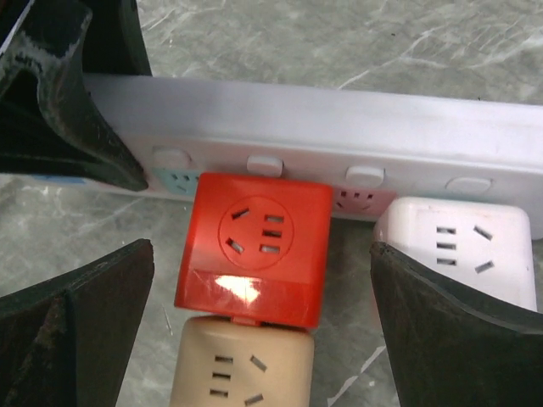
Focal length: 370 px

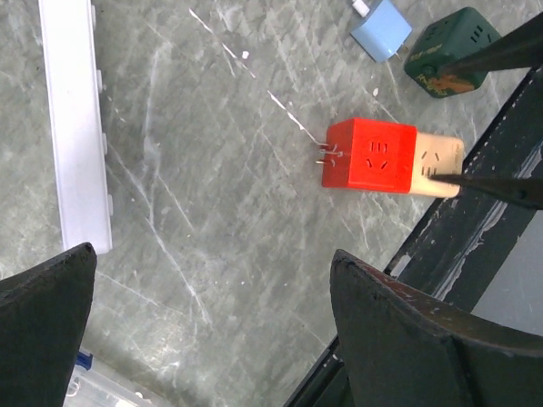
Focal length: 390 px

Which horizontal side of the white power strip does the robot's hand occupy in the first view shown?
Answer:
left
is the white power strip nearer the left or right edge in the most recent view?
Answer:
left
